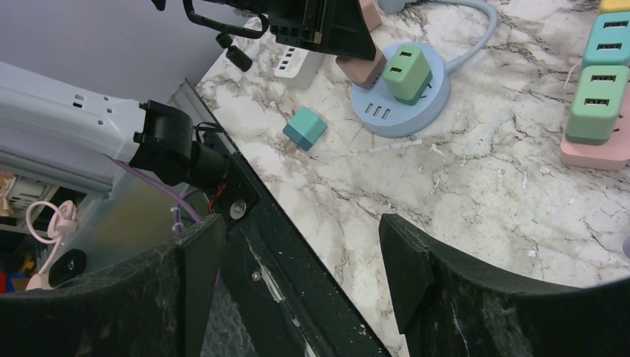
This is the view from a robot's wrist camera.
The image puts the green plug located at (602, 82) at a depth of 21.5 cm.
The real-world width of the teal plug located at (304, 128) is close to 4.4 cm.
As the crow flies, the green plug located at (602, 82) to the teal plug located at (304, 128) is 28.9 cm.
